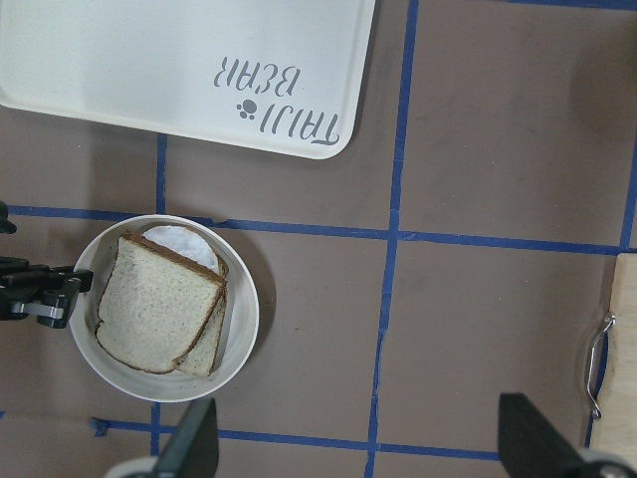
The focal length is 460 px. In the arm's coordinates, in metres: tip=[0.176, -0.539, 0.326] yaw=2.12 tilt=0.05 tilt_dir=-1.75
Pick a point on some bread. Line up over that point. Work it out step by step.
Bread: pixel (160, 298)
Where the gripper would land: (344, 268)
Error right in the image ≈ -0.182 m
Error up in the image ≈ -0.020 m
Image right, in the arm's axes = (cos(yaw), sin(yaw)) = (cos(2.12), sin(2.12)) = (-0.522, 0.853)
Image up, in the arm's axes = (-sin(yaw), cos(yaw)) = (-0.853, -0.522)
Move = error right × image right + error up × image up = -0.182 × (-0.522, 0.853) + (-0.020) × (-0.853, -0.522) = (0.112, -0.145) m
Target = tip + move = (0.176, -0.539) + (0.112, -0.145) = (0.288, -0.684) m
Distance to move = √(0.112² + (-0.145)²) = 0.183 m
Already lined up (within 0.02 m)? 0.183 ≥ 0.02, so no
